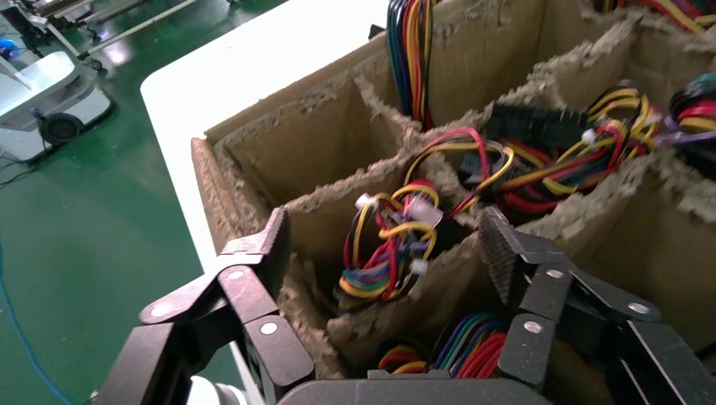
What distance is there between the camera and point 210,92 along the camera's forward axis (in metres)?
0.728

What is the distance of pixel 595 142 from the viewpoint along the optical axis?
17.6 centimetres

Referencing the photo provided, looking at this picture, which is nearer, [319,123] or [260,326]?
[260,326]

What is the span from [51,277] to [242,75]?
132.8 centimetres

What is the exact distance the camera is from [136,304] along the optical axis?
1300 mm

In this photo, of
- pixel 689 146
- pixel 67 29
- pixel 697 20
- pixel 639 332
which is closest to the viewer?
pixel 639 332

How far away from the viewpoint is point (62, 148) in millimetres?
1902

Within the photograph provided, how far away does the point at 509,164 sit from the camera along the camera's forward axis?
0.186 metres

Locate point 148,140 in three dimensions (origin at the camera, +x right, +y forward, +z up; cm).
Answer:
(-103.9, 179.2, 32.4)

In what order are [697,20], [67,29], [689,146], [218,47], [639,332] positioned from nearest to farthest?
1. [639,332]
2. [689,146]
3. [697,20]
4. [218,47]
5. [67,29]

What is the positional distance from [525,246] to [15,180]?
8.098ft

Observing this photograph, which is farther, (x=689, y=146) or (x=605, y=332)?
(x=689, y=146)

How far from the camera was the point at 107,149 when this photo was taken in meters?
1.819

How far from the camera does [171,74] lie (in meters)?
0.806

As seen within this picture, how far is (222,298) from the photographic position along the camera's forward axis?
102mm

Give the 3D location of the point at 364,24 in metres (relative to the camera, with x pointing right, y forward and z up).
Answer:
(0.008, 0.729, 0.361)

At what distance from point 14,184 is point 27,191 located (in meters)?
0.126

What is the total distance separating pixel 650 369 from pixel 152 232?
165.2 cm

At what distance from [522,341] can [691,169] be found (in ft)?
0.505

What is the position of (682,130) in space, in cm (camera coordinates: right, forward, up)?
(14.0, 15.8, 3.3)

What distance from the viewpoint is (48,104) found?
1.763 meters

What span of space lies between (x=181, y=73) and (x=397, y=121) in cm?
74.5

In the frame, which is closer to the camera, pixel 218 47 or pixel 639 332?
pixel 639 332
